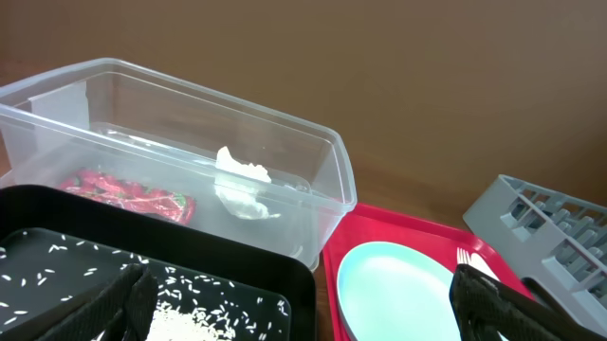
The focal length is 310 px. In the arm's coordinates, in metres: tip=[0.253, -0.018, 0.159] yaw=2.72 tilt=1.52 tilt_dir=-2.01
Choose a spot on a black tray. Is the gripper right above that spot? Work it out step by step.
Black tray: pixel (62, 219)
Going straight down, the gripper lands: below the picture
Gap right in the picture ~ -0.169 m
Gap up in the picture ~ 0.147 m
Picture right, in the arm's axes = (cos(yaw), sin(yaw)) = (cos(2.72), sin(2.72)) = (-0.912, 0.409)
Picture up, in the arm's axes = (-sin(yaw), cos(yaw)) = (-0.409, -0.912)
Move = gap right * picture right + gap up * picture up = -0.169 * (-0.912, 0.409) + 0.147 * (-0.409, -0.912) = (0.094, -0.203) m
Target = tip + move = (0.253, -0.018) + (0.094, -0.203) = (0.347, -0.221) m
Length of the move = sqrt(0.094**2 + (-0.203)**2) = 0.224 m
Lined up (within 0.02 m)? 0.224 >= 0.02, so no
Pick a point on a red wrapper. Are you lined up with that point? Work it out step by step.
Red wrapper: pixel (156, 203)
Going straight down, the gripper lands: below the picture
Gap right in the picture ~ -0.108 m
Gap up in the picture ~ 0.197 m
Picture right, in the arm's axes = (cos(yaw), sin(yaw)) = (cos(2.72), sin(2.72)) = (-0.912, 0.409)
Picture up, in the arm's axes = (-sin(yaw), cos(yaw)) = (-0.409, -0.912)
Move = gap right * picture right + gap up * picture up = -0.108 * (-0.912, 0.409) + 0.197 * (-0.409, -0.912) = (0.018, -0.224) m
Target = tip + move = (0.253, -0.018) + (0.018, -0.224) = (0.271, -0.242) m
Length of the move = sqrt(0.018**2 + (-0.224)**2) = 0.225 m
Lined up (within 0.02 m)? 0.225 >= 0.02, so no
